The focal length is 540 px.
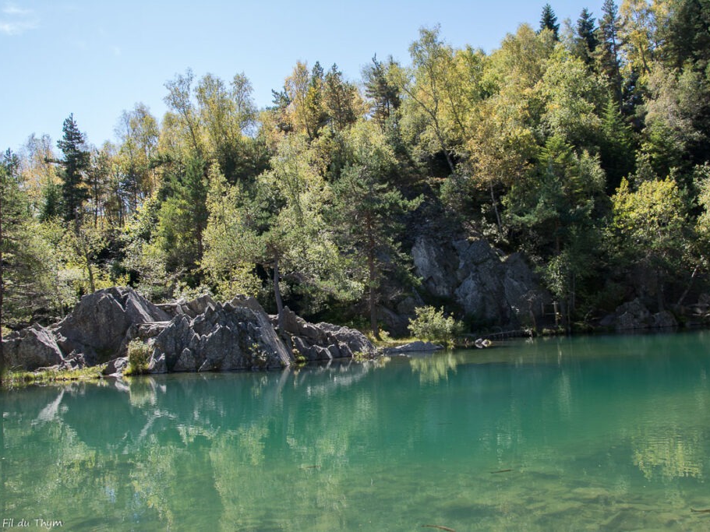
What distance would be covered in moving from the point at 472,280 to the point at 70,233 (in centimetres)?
3149

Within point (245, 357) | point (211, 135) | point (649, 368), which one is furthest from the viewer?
point (211, 135)

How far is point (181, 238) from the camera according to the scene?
1797 inches

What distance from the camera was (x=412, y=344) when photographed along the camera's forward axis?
34904 millimetres

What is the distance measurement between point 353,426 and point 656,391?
950 cm

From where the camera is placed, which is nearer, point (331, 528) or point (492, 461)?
point (331, 528)

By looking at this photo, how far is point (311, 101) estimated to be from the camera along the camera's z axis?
6017 centimetres

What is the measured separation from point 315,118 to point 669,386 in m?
50.0

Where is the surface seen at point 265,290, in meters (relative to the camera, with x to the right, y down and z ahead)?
(-6.34, 1.77, 38.58)

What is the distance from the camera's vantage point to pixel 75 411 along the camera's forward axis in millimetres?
18349

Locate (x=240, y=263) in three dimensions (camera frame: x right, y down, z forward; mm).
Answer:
(-7451, -155, 35489)

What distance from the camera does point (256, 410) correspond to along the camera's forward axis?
17.4m

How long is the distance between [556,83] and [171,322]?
1776 inches

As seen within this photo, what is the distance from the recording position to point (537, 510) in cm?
747

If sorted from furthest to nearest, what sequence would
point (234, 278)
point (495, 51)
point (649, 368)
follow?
1. point (495, 51)
2. point (234, 278)
3. point (649, 368)

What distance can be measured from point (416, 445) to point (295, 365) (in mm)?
19467

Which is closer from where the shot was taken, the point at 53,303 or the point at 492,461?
the point at 492,461

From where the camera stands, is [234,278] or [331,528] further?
[234,278]

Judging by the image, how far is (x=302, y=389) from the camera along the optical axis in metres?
21.5

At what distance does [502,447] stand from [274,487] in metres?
4.69

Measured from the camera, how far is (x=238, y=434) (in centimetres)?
1403

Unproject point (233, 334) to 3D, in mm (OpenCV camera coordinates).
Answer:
(-6565, 3709, 29475)

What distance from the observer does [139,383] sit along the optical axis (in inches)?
979
